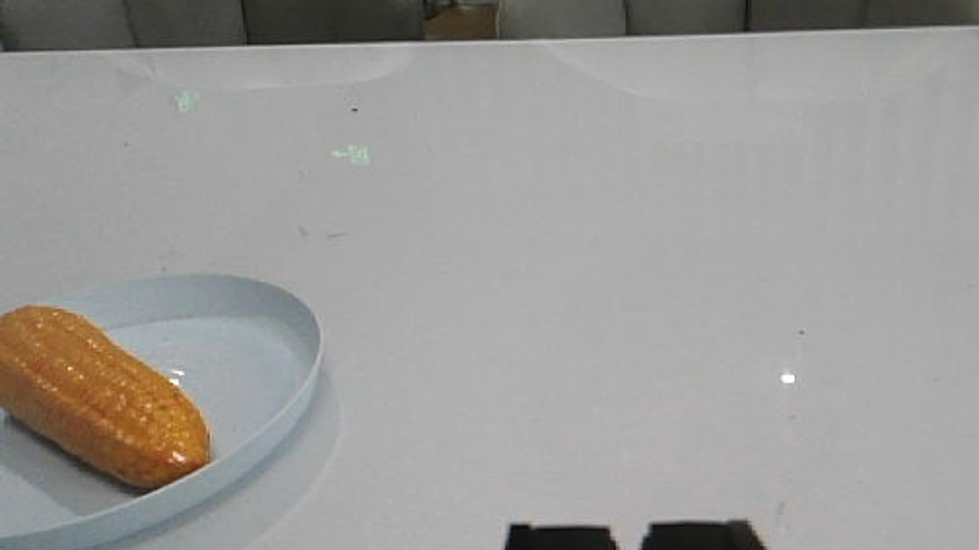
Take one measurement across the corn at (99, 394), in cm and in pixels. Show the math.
Real span ≈ 4.3 cm
Edges: (62, 448), (128, 355)
Apparent span = √((128 − 62)² + (448 − 355)²) = 114 px
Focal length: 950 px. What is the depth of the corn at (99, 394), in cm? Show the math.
Distance = focal length × real span / apparent span = 950 × 4.3 / 114 = 35.8 cm
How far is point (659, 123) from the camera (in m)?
0.681
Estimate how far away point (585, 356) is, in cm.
43.4
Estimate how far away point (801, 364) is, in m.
0.419
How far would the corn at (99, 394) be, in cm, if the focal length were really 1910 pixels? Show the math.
Distance = focal length × real span / apparent span = 1910 × 4.3 / 114 = 72.0 cm
